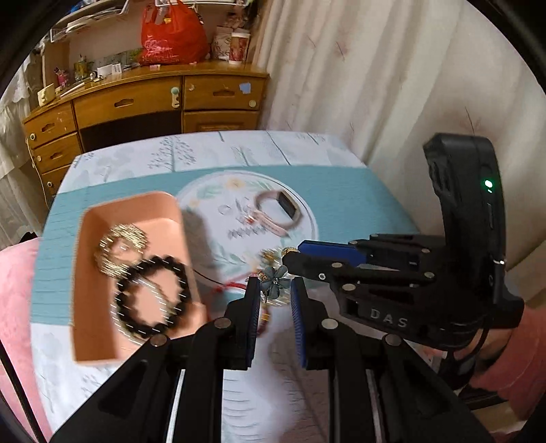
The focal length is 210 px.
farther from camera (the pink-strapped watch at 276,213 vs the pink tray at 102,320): the pink-strapped watch
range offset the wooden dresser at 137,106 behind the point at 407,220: 0.226 meters
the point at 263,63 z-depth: 0.731 meters
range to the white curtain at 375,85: 0.357 meters
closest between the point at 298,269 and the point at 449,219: the point at 449,219
